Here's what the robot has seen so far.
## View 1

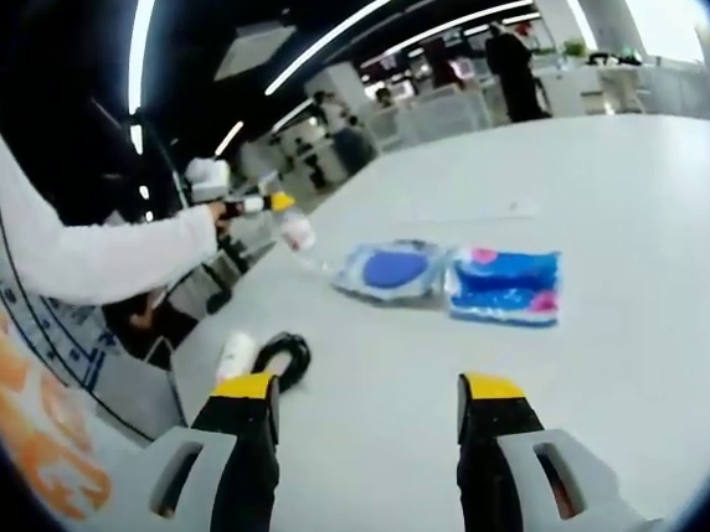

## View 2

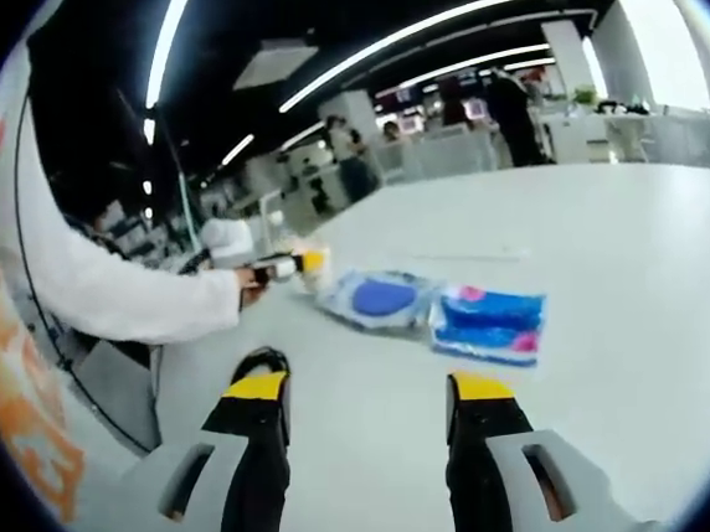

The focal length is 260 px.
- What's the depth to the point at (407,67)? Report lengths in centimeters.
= 387.3
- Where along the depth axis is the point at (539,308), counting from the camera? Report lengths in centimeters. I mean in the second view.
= 22.1
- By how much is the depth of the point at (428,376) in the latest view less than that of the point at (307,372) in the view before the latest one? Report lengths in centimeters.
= 7.1
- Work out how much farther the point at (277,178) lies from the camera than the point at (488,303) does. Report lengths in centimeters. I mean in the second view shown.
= 440.5
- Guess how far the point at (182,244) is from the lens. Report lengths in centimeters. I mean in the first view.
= 35.2
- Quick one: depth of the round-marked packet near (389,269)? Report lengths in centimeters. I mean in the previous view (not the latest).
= 39.8
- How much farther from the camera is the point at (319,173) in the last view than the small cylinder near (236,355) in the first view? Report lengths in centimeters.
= 411.0
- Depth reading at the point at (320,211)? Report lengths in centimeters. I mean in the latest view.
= 465.4
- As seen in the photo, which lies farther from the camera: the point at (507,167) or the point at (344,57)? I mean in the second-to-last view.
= point at (344,57)
